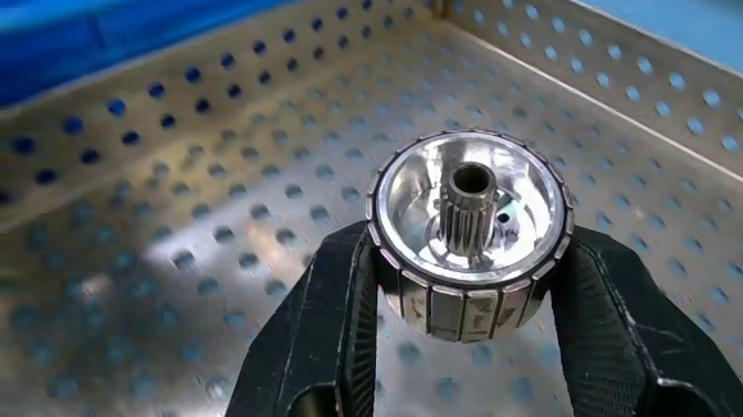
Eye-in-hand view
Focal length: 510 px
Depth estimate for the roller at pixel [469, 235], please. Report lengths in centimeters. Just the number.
8.3
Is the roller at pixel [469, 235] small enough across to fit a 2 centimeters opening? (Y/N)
N.
